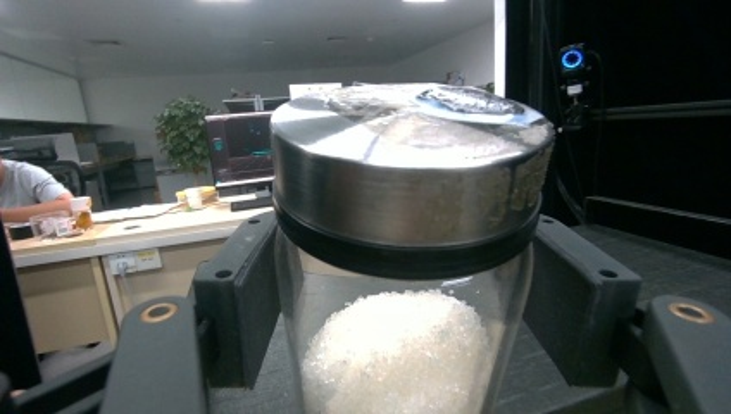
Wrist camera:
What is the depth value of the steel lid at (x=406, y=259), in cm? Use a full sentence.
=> From the lens, the steel lid at (x=406, y=259) is about 6.2 cm away.
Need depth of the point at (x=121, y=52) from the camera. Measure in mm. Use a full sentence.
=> Looking through the camera, the point at (x=121, y=52) is about 3525 mm away.
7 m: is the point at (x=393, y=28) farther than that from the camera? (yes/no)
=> No.
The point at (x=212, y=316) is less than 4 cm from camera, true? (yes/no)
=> No.
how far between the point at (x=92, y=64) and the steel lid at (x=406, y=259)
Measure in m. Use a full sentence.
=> A string stretched from the point at (x=92, y=64) to the steel lid at (x=406, y=259) would measure 4.651 m.
